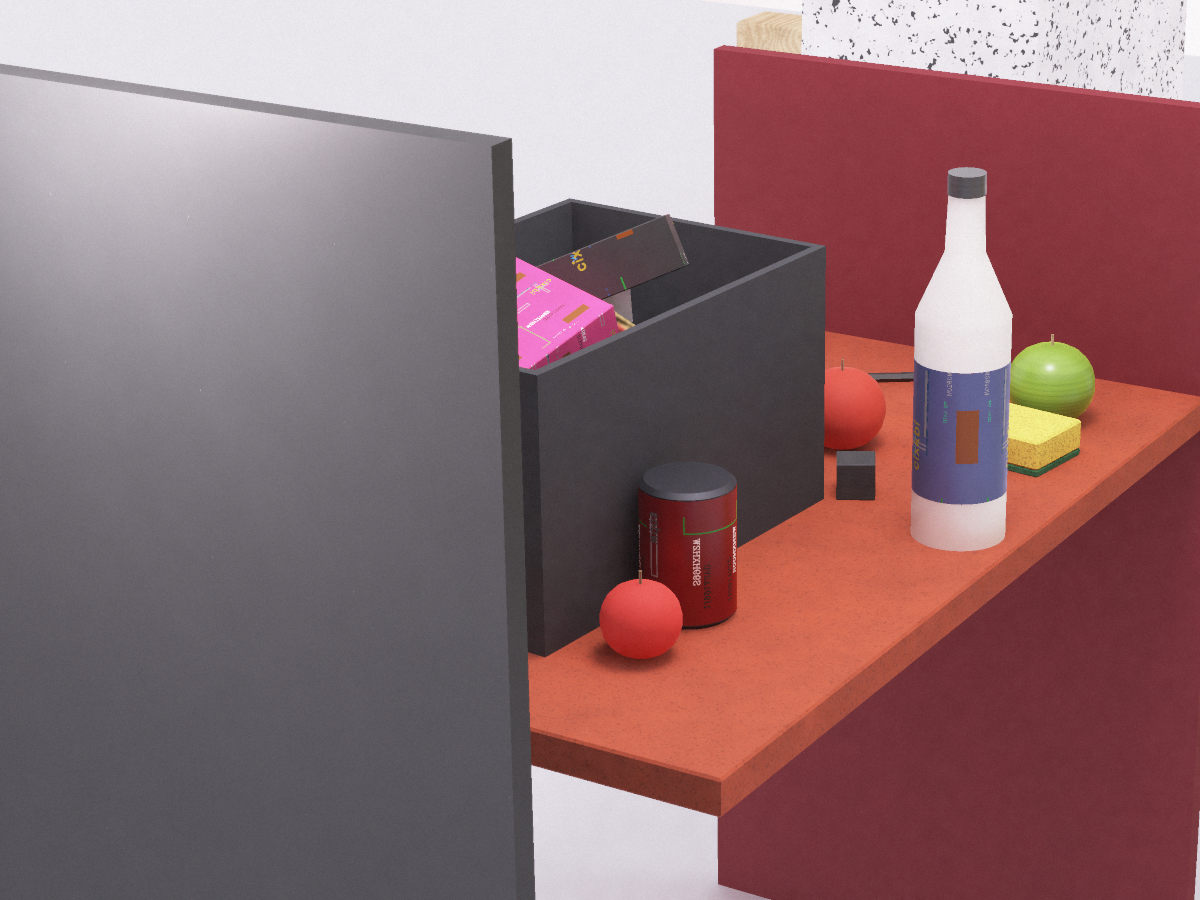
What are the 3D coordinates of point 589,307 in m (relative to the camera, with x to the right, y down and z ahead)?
(-0.008, -0.107, 2.173)

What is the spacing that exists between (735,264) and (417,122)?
3935 millimetres

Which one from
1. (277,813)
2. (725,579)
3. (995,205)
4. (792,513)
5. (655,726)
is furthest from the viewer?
(995,205)

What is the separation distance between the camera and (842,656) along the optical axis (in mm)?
2131

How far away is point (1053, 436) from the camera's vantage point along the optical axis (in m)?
2.465

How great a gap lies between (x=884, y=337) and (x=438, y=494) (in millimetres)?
1202

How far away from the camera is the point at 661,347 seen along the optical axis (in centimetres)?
218.2

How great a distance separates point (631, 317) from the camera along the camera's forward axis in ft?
7.787

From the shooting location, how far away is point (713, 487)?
84.74 inches

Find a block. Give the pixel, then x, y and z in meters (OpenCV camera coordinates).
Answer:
(855,475), at (0.212, 0.021, 2.410)

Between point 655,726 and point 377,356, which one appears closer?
point 377,356

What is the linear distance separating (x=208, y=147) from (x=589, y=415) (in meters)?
0.519

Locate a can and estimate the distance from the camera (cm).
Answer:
[691, 538], 215.0 cm

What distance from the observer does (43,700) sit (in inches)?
75.04

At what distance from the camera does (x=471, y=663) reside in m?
1.692

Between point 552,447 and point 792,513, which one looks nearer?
point 552,447

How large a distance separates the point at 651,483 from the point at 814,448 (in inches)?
10.69

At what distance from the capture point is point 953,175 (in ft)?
7.329

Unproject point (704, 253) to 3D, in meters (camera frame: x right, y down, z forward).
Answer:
(0.087, -0.163, 2.411)
